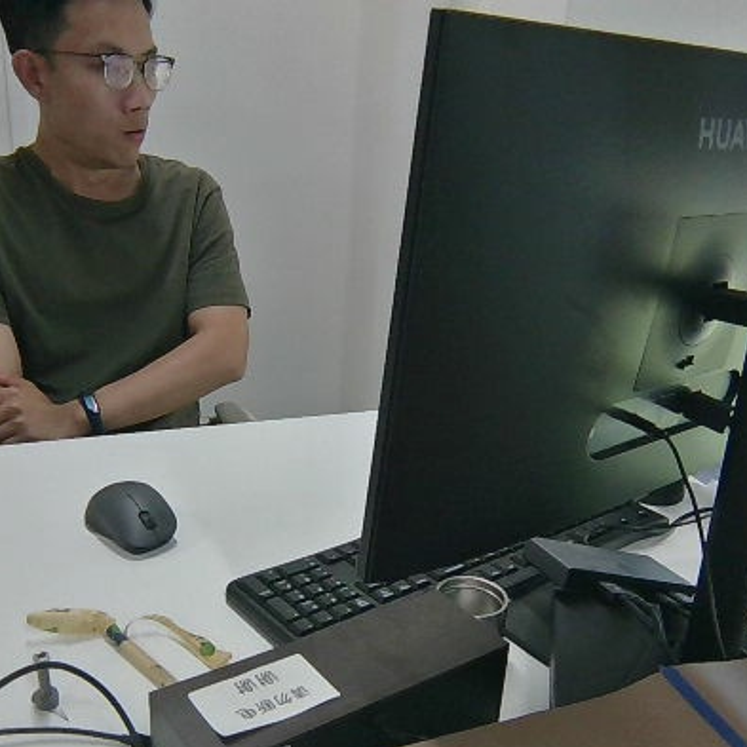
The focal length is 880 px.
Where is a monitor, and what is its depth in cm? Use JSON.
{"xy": [599, 179], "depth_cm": 49.5}
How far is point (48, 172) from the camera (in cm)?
120.0
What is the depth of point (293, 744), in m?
0.508
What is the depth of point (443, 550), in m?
0.555
